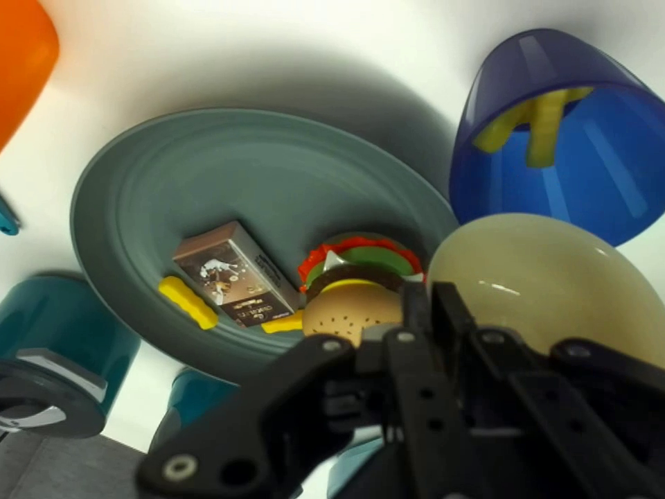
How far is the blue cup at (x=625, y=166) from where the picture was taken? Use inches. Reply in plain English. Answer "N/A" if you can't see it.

7.9 in, roughly.

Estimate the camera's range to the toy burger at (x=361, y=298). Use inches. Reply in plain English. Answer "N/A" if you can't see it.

Around 10.3 in.

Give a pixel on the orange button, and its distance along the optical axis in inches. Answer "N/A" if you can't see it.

N/A

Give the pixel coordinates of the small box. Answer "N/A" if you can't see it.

(x=237, y=274)

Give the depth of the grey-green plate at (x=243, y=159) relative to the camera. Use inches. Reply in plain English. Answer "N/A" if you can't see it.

Looks like 11.2 in.

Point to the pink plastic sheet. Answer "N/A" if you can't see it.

N/A

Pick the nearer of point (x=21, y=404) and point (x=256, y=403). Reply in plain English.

Should be point (x=256, y=403).

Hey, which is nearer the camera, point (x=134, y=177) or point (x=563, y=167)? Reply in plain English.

That would be point (x=563, y=167).

